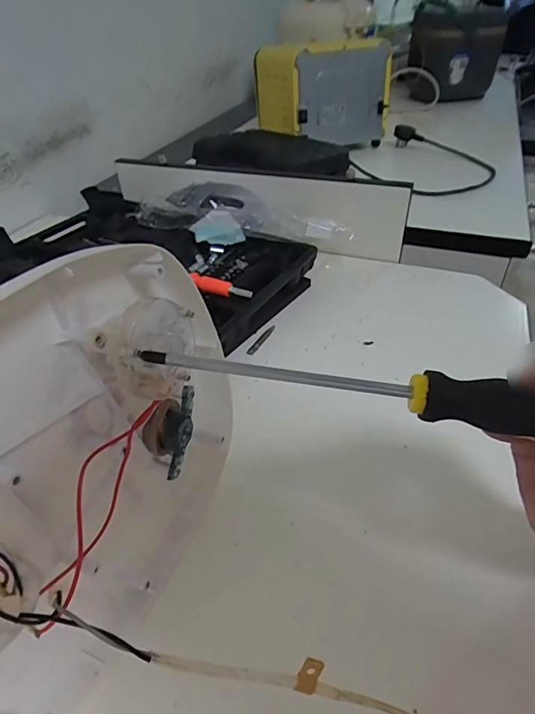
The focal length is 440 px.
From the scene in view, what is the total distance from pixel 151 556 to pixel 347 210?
1.537 ft

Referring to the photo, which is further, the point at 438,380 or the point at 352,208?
the point at 352,208

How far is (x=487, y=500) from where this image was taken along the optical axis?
0.29 m

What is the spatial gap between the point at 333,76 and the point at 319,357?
588 mm

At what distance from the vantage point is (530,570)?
267mm

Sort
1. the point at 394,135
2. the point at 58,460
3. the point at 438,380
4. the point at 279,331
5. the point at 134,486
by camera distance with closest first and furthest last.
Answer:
the point at 438,380 < the point at 58,460 < the point at 134,486 < the point at 279,331 < the point at 394,135

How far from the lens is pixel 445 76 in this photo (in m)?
1.10

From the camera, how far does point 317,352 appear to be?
0.43 m

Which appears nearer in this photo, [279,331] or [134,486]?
[134,486]

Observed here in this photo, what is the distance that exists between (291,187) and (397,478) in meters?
0.38

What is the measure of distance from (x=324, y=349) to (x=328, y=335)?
20mm

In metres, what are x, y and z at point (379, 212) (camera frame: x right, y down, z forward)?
(0.142, -0.183, 0.559)

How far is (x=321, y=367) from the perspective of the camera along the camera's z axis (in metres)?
0.42

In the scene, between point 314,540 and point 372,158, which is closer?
point 314,540

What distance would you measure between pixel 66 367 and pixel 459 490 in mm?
258

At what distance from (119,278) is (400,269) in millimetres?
387

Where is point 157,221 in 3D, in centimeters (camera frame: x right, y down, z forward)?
(-13.5, -16.6, 54.3)

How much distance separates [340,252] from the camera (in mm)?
562

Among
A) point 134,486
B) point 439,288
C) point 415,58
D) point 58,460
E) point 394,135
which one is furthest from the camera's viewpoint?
point 415,58

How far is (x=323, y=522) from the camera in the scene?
29.5cm

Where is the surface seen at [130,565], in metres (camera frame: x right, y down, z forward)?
(-0.081, 0.123, 0.261)

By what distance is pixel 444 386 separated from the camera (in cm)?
18.9

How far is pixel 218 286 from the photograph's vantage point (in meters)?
0.43
